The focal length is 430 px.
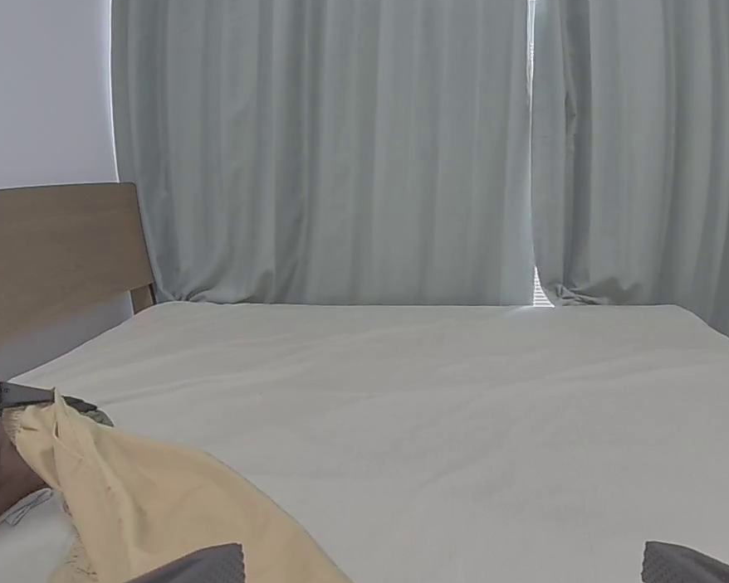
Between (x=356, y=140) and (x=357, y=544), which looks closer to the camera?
(x=357, y=544)

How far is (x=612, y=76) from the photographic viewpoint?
1.135 meters

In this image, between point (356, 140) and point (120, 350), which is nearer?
point (120, 350)

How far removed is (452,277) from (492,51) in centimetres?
75.5

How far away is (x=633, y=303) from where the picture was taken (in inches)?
51.40

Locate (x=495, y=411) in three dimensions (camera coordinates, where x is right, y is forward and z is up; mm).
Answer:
(223, 701, -207)

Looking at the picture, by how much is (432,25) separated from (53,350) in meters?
1.549

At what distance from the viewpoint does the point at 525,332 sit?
1.097 m

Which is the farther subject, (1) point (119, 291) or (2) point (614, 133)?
(1) point (119, 291)

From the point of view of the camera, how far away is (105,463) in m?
0.408

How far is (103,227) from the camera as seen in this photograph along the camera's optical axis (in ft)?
4.682

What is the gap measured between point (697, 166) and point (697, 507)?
4.069 ft

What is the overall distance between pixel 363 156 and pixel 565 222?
2.308ft

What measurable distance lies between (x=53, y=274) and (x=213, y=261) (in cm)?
56.4

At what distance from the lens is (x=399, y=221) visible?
1.448 meters

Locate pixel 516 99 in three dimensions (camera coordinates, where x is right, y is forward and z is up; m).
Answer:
(0.460, 1.261, 0.618)

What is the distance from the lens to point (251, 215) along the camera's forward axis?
1554mm

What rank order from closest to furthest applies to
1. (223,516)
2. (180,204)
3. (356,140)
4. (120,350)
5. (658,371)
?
(223,516) < (658,371) < (120,350) < (356,140) < (180,204)

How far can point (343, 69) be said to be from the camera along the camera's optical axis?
1.366 metres

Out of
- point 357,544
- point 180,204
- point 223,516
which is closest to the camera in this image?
point 223,516

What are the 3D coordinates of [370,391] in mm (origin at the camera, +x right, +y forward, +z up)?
(10, 821, -193)

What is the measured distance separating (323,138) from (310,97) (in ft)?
0.501

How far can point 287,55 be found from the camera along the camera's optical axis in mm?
1382
